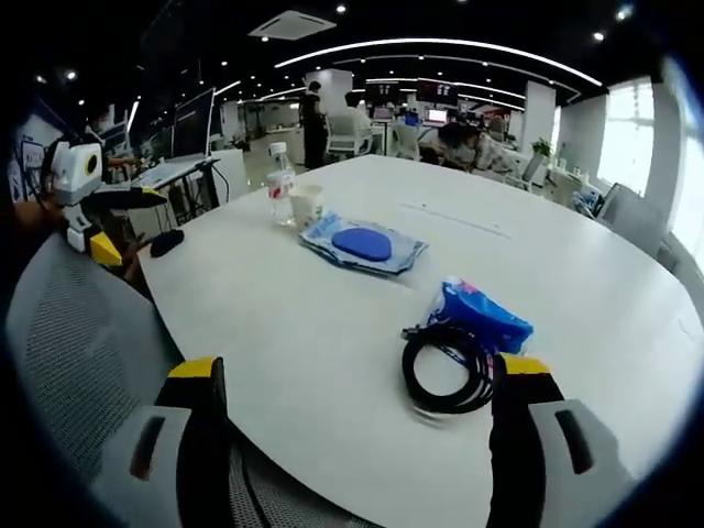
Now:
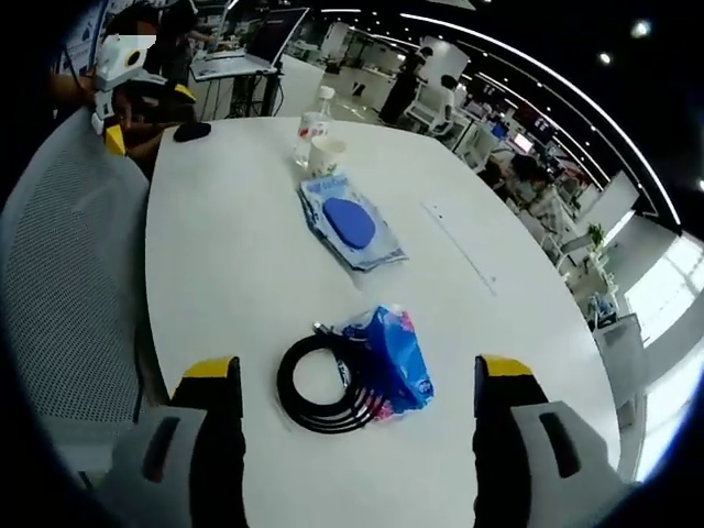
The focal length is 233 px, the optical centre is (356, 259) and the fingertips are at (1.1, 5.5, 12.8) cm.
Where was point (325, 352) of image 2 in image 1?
[427, 349]
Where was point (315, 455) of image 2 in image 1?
[474, 438]
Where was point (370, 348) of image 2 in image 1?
[457, 321]
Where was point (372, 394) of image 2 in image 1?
[489, 354]
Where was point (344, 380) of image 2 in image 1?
[458, 359]
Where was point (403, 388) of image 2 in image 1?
[506, 331]
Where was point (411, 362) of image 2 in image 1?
[493, 311]
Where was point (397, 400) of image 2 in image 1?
[509, 344]
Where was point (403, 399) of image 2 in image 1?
[512, 341]
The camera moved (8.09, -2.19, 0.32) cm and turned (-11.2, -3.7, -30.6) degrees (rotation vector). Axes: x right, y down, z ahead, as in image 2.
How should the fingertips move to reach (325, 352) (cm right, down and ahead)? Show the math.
Match in image 1: (427, 349)
Lens distortion: small
Corrected for the turn = (427, 349) rotated by (11.2, 3.7, 30.6) degrees = (396, 328)
Shift in x = 396 − 325 = 71 px
Pixels from centre = 396 − 356 = 40 px
Depth = (focal length × move right − pixels from centre × move ahead) ÷ shift = (233 × 8.09 − 40 × 0.32) ÷ 71 = (1884.97 − 12.8) ÷ 71 = 1872.17 ÷ 71 = 26.4 cm
Right of the camera ≈ -3.8 cm
Down from the camera ≈ 11.3 cm
Offset = (right, down, depth) − fingertips = (-3.8, 11.3, 26.4) − (1.1, 5.5, 12.8) = (-4.9, 5.8, 13.6) cm
Would the fingertips close on that exact spot? no
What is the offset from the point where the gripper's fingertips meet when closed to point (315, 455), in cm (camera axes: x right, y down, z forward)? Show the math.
Match in image 1: (474, 438)
Lens distortion: too large to triangulate
Depth ≈ 17.3 cm
Right of the camera ≈ -4.3 cm
Down from the camera ≈ 20.3 cm
Offset = (right, down, depth) − fingertips = (-4.3, 20.3, 17.3) − (1.1, 5.5, 12.8) = (-5.4, 14.8, 4.5) cm
Would the fingertips close on that exact spot? no
